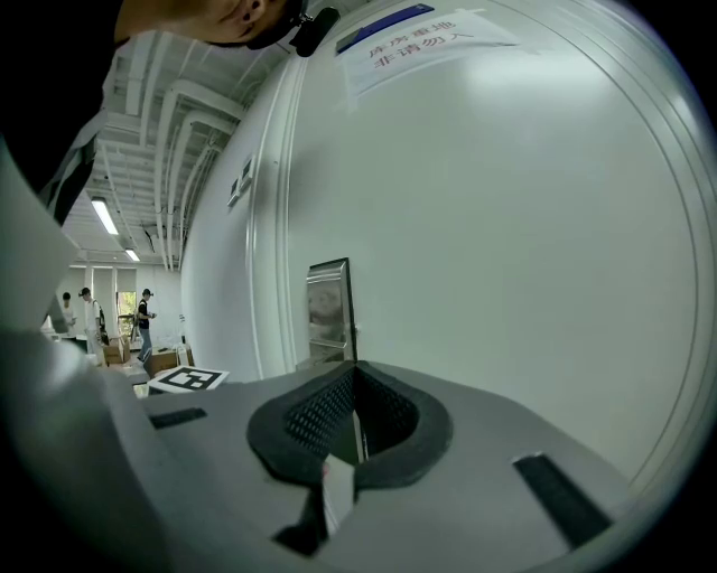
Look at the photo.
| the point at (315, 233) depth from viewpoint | 236 mm |
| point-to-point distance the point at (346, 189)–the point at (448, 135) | 135 mm |
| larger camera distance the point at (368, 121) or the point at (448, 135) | the point at (368, 121) |
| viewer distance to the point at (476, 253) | 126 mm |
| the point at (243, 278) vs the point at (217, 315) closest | the point at (243, 278) |
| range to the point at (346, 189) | 205 mm |
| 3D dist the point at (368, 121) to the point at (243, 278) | 423 mm |
